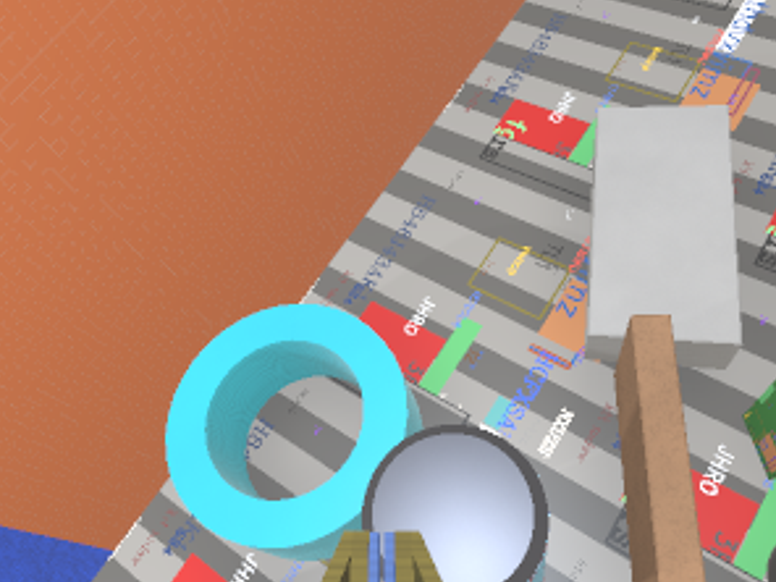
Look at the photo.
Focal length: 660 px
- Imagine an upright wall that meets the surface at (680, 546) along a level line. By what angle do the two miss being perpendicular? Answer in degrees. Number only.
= 0
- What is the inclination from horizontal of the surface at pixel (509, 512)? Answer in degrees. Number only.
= 0
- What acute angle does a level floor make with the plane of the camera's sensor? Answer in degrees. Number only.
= 31
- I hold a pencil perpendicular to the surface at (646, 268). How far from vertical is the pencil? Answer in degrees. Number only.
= 0
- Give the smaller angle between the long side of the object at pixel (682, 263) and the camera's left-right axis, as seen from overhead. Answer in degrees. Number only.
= 81
